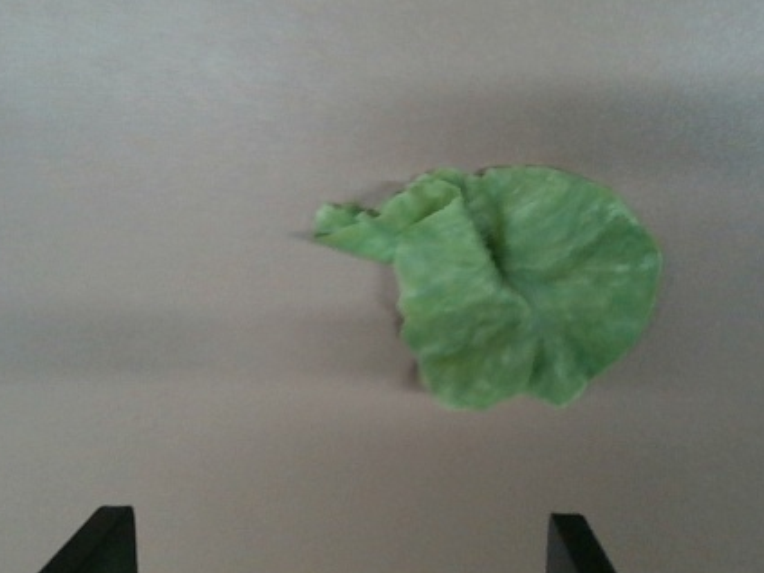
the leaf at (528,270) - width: 10.4 cm
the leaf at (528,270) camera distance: 29.4 cm
